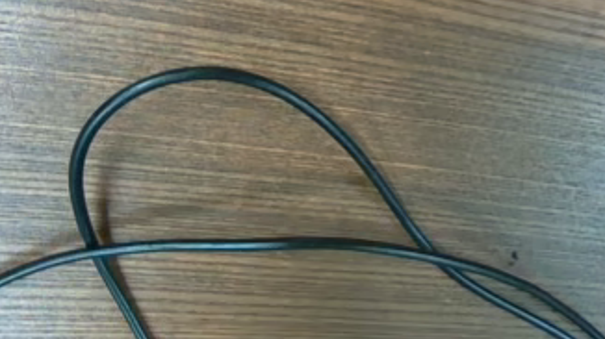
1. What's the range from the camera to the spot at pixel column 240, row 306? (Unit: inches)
7.5
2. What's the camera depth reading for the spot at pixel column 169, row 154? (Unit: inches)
7.0
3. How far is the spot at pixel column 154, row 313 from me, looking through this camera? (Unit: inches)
7.3
